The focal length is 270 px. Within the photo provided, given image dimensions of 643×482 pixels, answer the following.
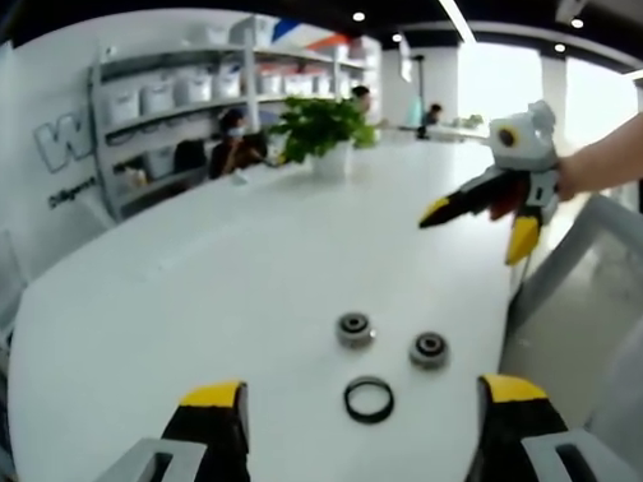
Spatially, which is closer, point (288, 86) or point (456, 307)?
point (456, 307)

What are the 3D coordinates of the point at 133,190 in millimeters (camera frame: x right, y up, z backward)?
(-1471, 405, -1715)

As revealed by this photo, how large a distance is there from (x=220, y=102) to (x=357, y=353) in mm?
2340

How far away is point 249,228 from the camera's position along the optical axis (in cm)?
61.5

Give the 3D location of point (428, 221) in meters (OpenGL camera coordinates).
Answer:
(0.122, 0.024, -0.295)

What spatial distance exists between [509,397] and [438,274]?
1.054 feet

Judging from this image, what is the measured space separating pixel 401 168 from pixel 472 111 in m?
4.53

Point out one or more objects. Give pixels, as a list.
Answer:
- rings [370,399]

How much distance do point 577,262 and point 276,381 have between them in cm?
36.1

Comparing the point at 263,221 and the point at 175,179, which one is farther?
the point at 175,179

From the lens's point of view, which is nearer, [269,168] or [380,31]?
[269,168]

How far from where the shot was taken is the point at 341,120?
796 millimetres

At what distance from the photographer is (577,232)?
0.662ft

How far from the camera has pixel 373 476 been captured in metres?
0.15

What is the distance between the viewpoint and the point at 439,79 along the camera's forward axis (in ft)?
13.97

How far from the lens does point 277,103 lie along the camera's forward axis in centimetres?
282.2

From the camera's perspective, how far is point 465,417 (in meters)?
0.18

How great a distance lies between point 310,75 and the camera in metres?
2.96
